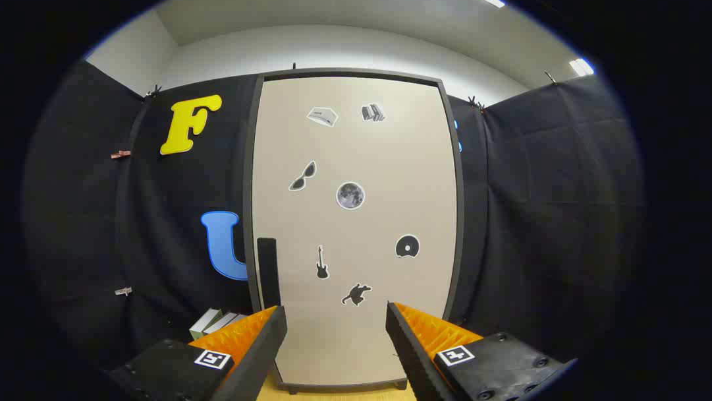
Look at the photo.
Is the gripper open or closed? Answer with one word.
Open

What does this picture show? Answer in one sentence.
A gripper with orange-lined fingers faces a pale, dark-framed door or panel decorated with stickers, with black curtains and large colourful letters behind it.

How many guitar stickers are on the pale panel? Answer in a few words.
One guitar sticker.

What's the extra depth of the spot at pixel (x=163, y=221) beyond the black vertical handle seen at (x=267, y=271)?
Seen from the camera, the spot at pixel (x=163, y=221) lies further off than the black vertical handle seen at (x=267, y=271) by about 14.2 inches.

